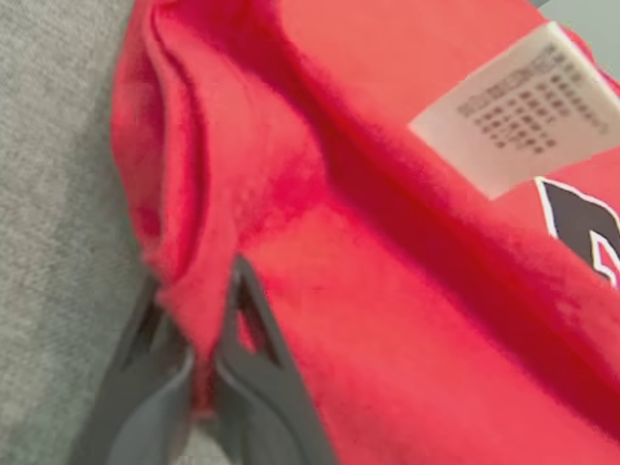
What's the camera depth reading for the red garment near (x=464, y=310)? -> Approx. 15.8 cm
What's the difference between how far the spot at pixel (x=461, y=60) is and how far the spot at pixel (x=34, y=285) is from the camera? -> Approx. 12.3 cm
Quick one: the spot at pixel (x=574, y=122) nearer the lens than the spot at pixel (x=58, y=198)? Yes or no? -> No
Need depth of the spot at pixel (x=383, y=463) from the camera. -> Approx. 12.5 cm
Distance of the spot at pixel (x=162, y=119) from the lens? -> Approx. 11.4 cm
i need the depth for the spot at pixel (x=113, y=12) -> Approx. 12.9 cm
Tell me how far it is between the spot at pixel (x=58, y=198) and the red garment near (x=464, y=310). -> Approx. 9.8 cm
